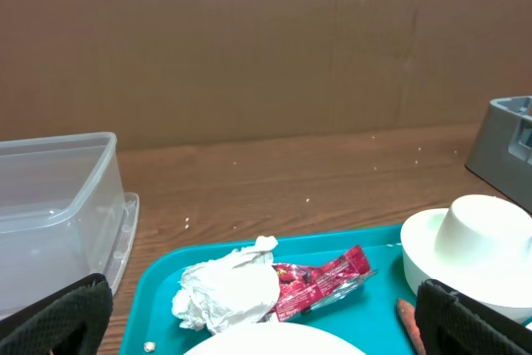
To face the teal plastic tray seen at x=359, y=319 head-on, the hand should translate 8.1 centimetres to the right and 15.4 centimetres down.
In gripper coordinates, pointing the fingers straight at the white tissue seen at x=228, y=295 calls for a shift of 2.8 centimetres to the left and 12.1 centimetres down.
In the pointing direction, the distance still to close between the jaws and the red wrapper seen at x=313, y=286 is 13.9 centimetres.
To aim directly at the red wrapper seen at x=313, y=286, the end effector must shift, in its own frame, down.
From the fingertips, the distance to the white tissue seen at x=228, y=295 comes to 16.9 centimetres.
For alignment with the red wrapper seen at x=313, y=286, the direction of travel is right.
